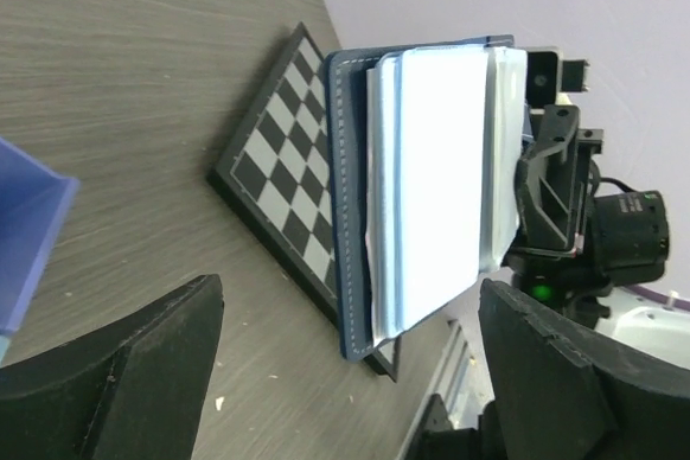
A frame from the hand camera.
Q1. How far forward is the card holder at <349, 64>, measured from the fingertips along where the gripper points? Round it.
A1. It's 5 cm.

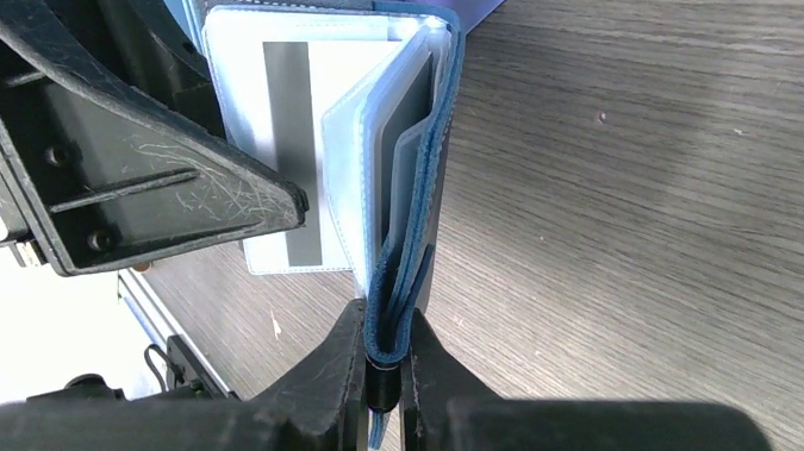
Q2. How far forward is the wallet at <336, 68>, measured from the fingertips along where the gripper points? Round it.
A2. It's 5 cm.

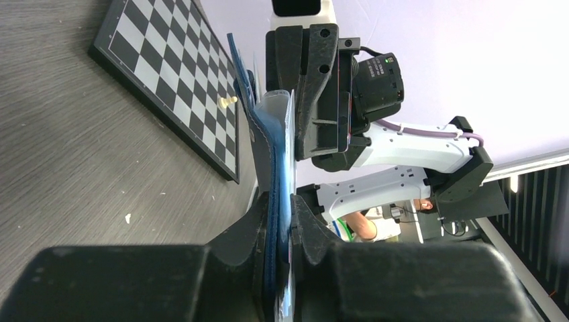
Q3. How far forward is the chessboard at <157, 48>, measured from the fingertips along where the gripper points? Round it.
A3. It's 29 cm.

